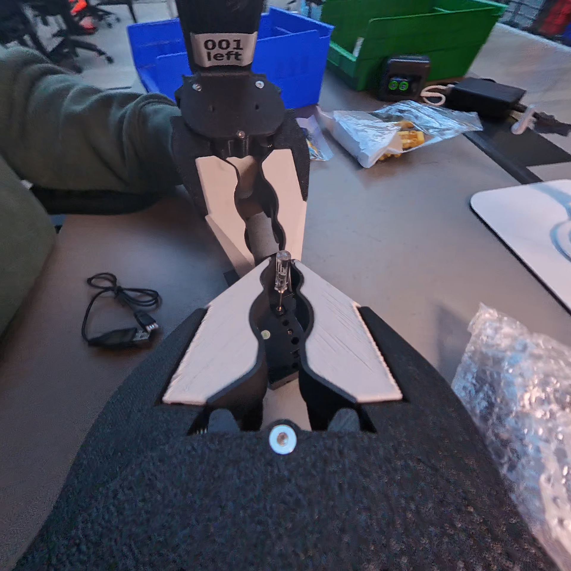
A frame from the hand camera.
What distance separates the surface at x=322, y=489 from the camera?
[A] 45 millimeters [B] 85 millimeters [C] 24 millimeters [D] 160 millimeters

[A]

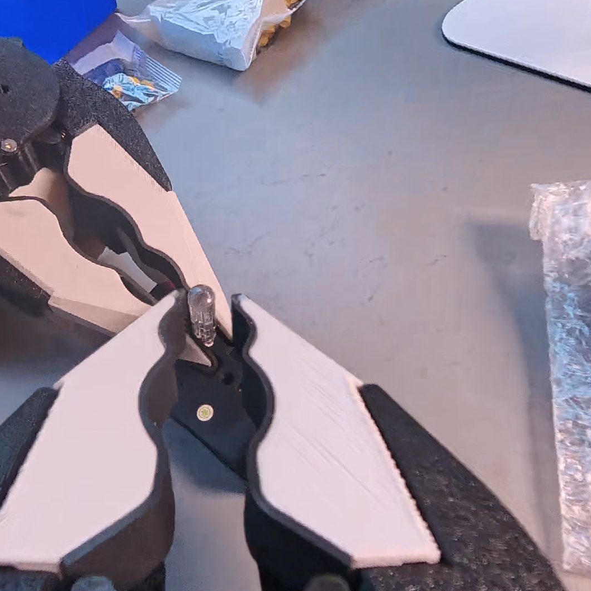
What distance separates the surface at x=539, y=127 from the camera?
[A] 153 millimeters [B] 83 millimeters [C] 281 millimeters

[C]

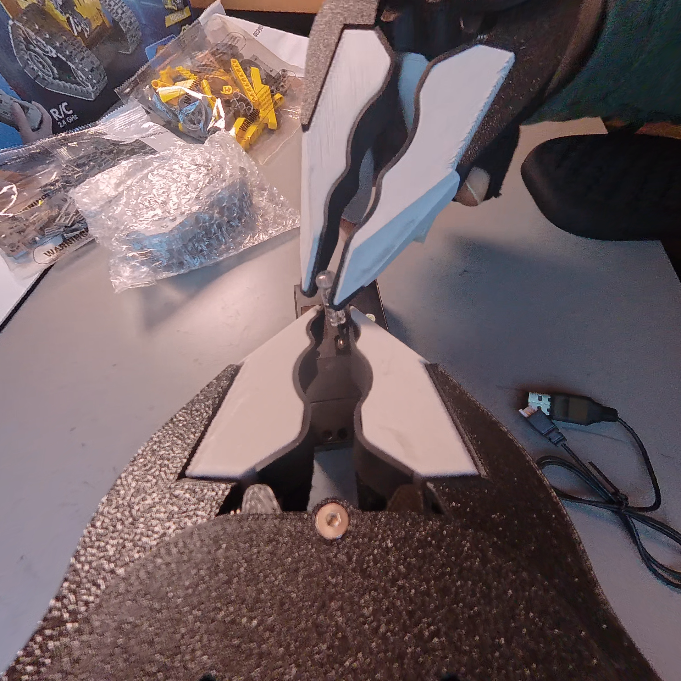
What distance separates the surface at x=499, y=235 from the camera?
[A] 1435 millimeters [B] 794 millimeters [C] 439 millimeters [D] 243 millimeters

[D]

